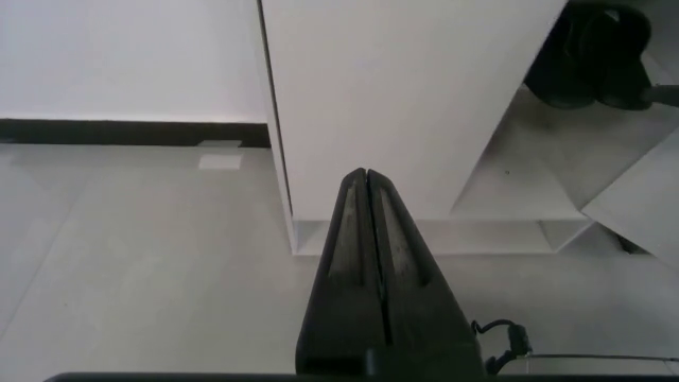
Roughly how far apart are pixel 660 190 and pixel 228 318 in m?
0.530

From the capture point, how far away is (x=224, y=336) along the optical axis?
44.7 cm

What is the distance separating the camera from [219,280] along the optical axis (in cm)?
48.5

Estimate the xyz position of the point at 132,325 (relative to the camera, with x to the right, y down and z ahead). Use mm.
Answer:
(-268, 166, 446)

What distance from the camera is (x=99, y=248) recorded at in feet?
1.625

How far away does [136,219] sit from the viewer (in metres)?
0.523

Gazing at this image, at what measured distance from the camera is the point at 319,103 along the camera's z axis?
266 millimetres

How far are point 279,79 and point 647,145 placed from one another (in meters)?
0.384

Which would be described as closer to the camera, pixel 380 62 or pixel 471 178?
pixel 380 62

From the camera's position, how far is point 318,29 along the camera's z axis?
0.214 meters

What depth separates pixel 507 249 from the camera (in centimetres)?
53.7

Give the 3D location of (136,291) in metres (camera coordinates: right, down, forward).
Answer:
(-0.275, 0.128, 0.468)

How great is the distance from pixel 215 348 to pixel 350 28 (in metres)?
0.407

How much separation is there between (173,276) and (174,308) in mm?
45

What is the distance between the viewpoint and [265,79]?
0.244 metres

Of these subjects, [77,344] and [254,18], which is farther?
[77,344]
